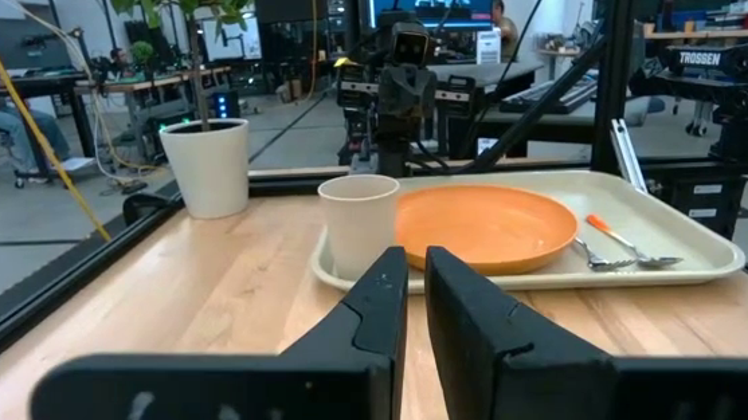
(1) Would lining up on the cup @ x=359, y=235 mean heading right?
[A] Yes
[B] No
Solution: B
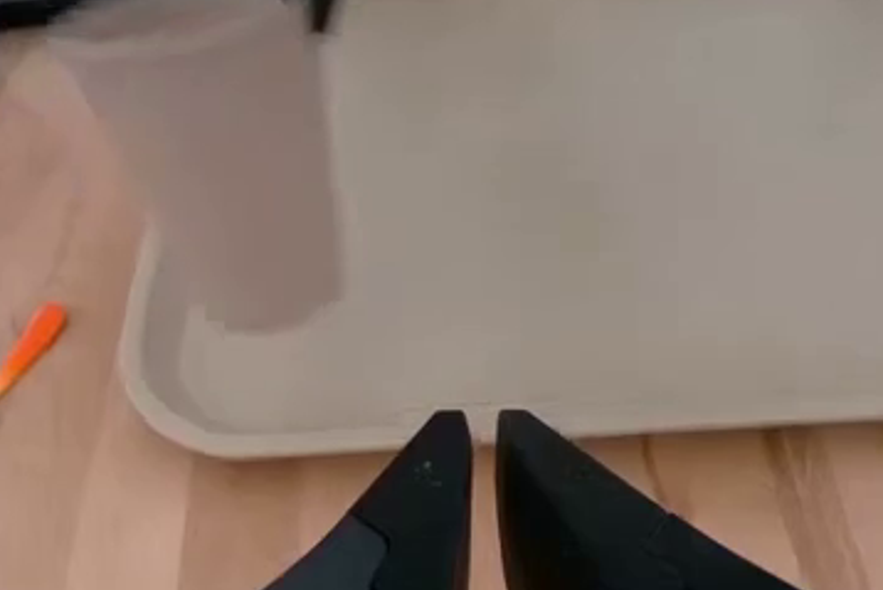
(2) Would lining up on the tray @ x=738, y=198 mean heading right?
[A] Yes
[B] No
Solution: A
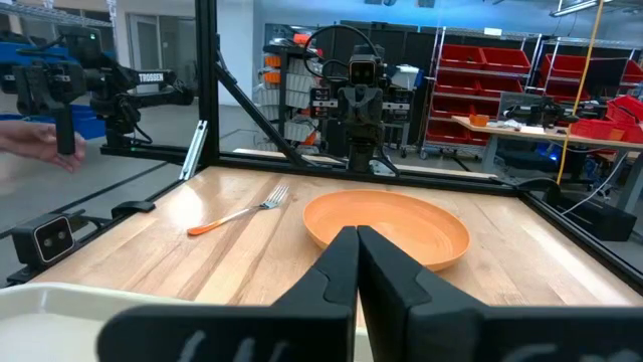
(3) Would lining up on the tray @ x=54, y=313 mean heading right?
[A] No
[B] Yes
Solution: A
